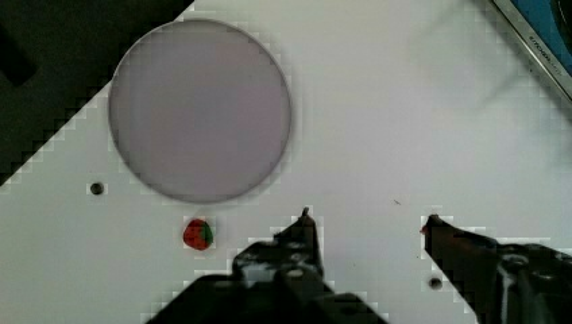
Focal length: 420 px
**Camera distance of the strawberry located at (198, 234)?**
Maybe 21.4 inches.

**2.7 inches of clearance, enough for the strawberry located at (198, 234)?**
yes

